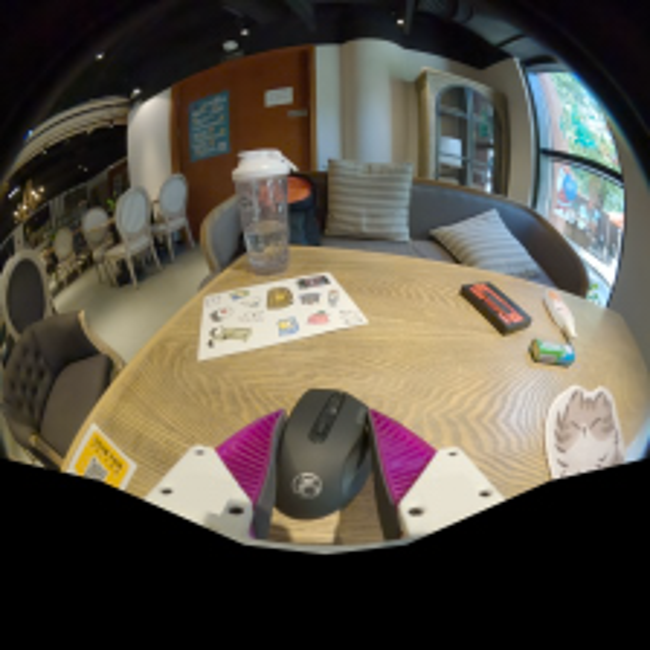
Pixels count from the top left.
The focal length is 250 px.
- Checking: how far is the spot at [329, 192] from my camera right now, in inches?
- It's roughly 47.1in from the lens.
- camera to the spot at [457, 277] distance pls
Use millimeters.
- About 443mm.
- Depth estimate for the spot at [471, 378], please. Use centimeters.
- Roughly 24.8cm.
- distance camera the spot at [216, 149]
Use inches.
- The depth is 91.6in.
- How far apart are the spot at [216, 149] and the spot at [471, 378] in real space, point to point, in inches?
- They're about 132.9in apart.
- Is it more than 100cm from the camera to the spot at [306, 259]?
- no
